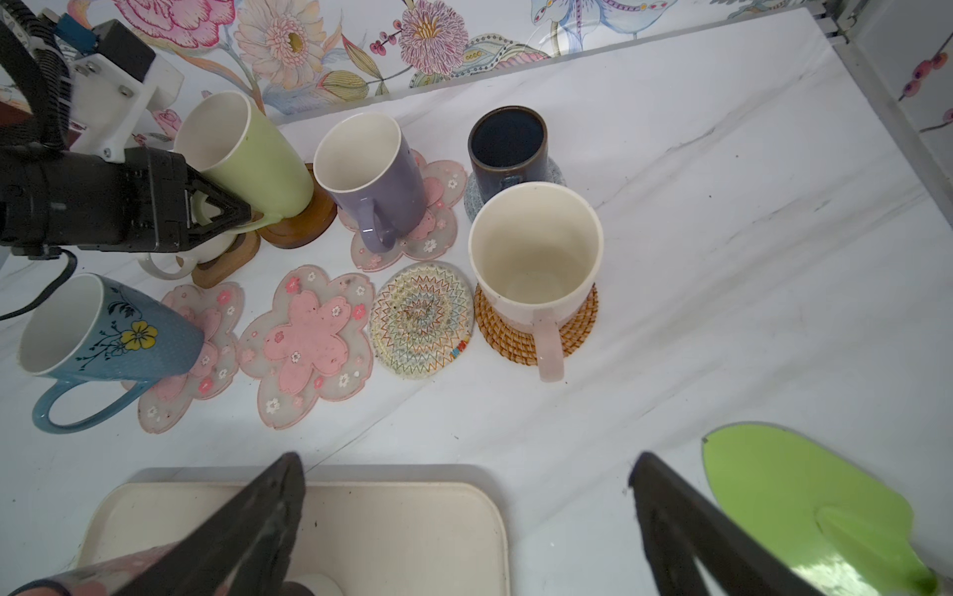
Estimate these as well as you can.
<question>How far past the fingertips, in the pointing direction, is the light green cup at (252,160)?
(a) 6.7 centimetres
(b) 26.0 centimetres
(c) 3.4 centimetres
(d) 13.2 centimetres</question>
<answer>(b) 26.0 centimetres</answer>
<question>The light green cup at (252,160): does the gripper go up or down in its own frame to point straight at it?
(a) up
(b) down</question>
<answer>(a) up</answer>
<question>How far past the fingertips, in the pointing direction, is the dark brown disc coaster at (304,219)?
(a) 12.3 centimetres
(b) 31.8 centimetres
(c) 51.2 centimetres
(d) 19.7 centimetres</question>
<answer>(b) 31.8 centimetres</answer>
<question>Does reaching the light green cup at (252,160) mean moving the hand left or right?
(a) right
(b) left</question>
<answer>(b) left</answer>
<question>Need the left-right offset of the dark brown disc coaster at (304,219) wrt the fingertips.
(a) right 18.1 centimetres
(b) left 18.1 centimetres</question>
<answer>(b) left 18.1 centimetres</answer>
